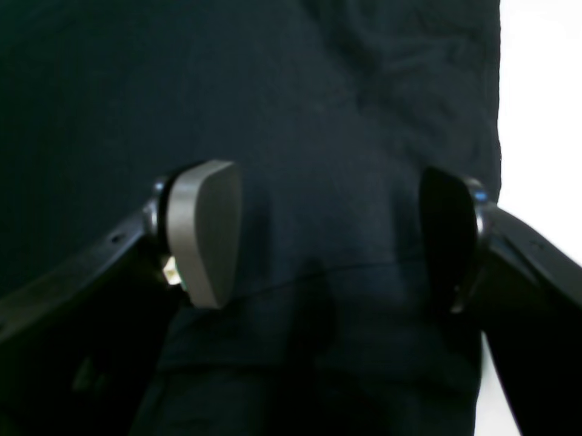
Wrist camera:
depth reading for the spot at pixel column 371, row 381 = 159 millimetres.
viewer distance to the spot at pixel column 8, row 77 = 312 millimetres.
the spot at pixel column 82, row 57 camera distance = 284 millimetres.
farthest of the spot at pixel column 398, row 144 and the spot at pixel column 141, row 195 = The spot at pixel column 141, row 195.
Euclidean distance the spot at pixel column 398, row 144 to the spot at pixel column 141, row 195 = 171 millimetres.
depth at the spot at pixel column 375, row 221 = 178 millimetres.
